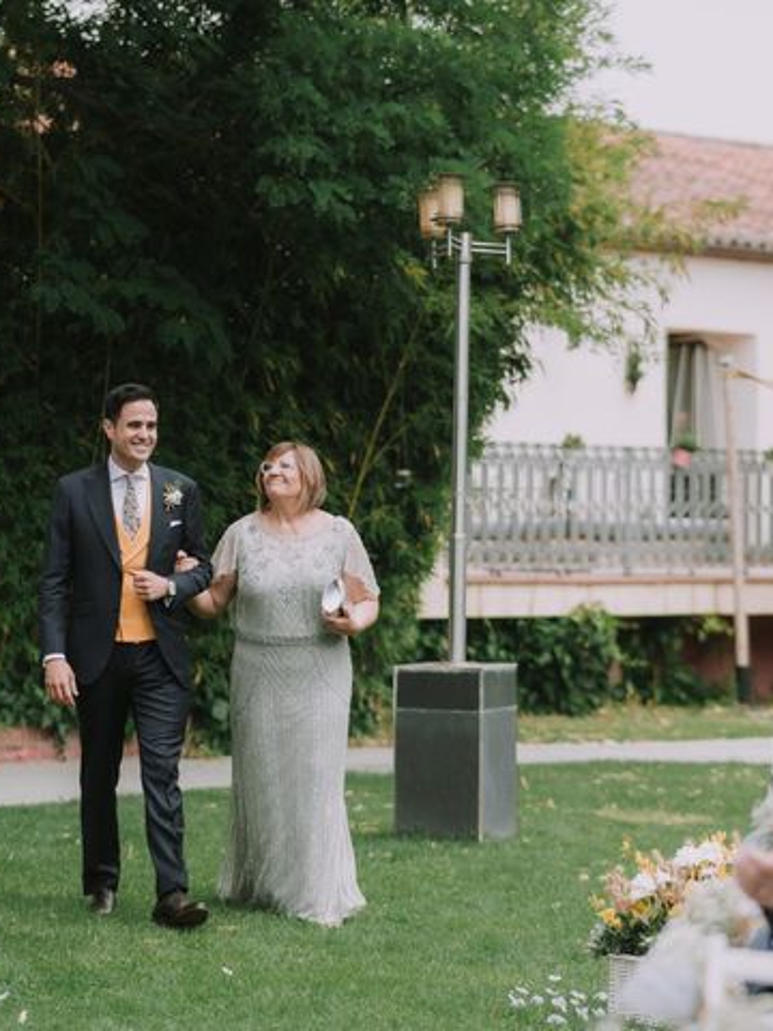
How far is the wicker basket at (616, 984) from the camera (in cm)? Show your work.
Edges: (639, 956), (611, 1012)
Actual size ~ 20.9 cm
Apparent size = sqrt((639 - 611)**2 + (1012 - 956)**2) = 63 px
Focal length ~ 2130 px
Distance from the camera = focal length * actual size / apparent size = 2130 * 20.9 / 63 = 706.6 cm
